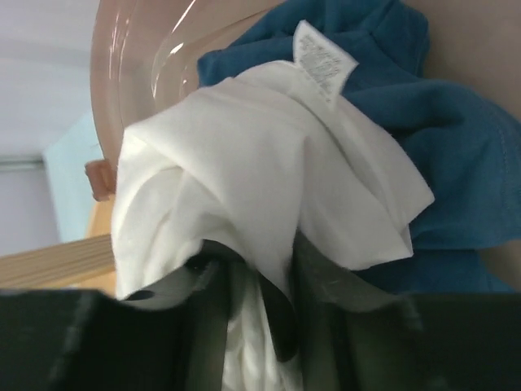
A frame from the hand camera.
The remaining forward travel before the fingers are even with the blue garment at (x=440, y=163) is 15 mm.
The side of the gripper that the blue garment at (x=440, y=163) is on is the right.
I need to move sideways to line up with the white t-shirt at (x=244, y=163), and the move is 6 mm to the left.
